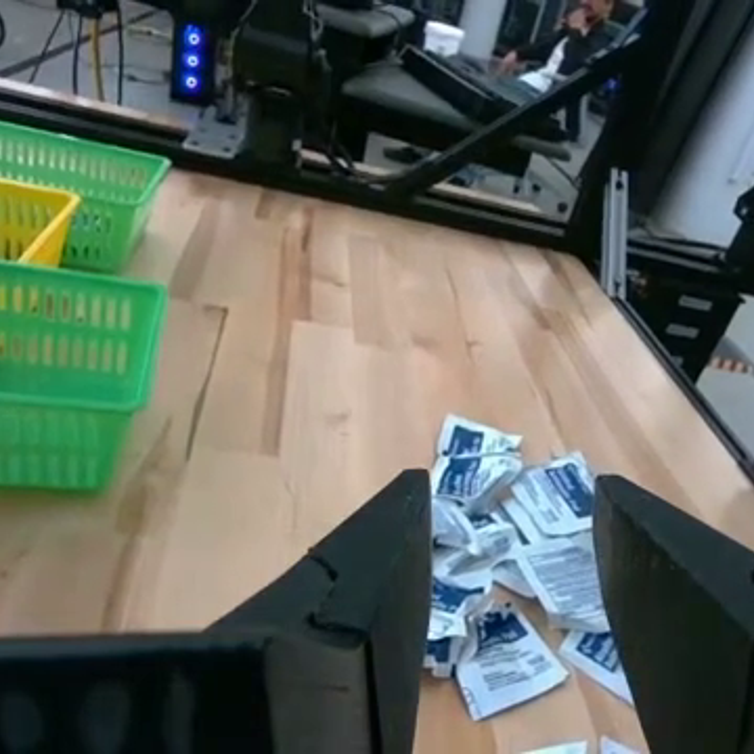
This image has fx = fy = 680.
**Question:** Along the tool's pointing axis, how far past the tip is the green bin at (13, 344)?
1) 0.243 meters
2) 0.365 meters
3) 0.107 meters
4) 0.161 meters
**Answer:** 1) 0.243 meters

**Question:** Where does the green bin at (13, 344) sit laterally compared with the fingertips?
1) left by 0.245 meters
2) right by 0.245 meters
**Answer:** 1) left by 0.245 meters

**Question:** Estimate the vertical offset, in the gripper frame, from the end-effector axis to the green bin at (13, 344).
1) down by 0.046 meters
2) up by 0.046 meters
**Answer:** 1) down by 0.046 meters

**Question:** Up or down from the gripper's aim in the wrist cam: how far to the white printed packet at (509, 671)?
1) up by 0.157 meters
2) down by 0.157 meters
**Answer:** 2) down by 0.157 meters

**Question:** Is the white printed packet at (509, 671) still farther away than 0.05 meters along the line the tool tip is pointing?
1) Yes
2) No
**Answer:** 1) Yes

